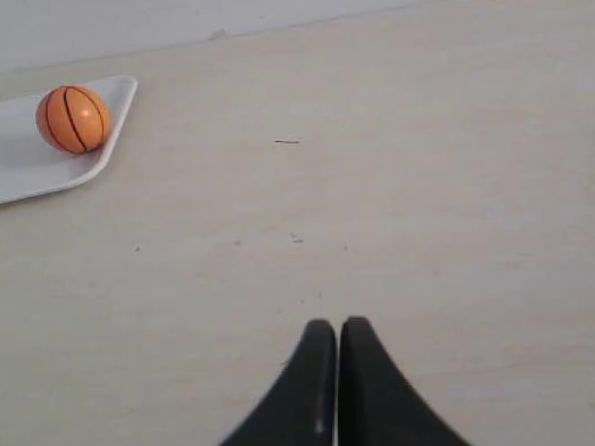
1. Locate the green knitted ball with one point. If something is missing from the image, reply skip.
skip
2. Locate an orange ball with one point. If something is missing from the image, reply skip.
x=73, y=120
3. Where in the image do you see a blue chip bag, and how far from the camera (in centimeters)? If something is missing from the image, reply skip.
skip
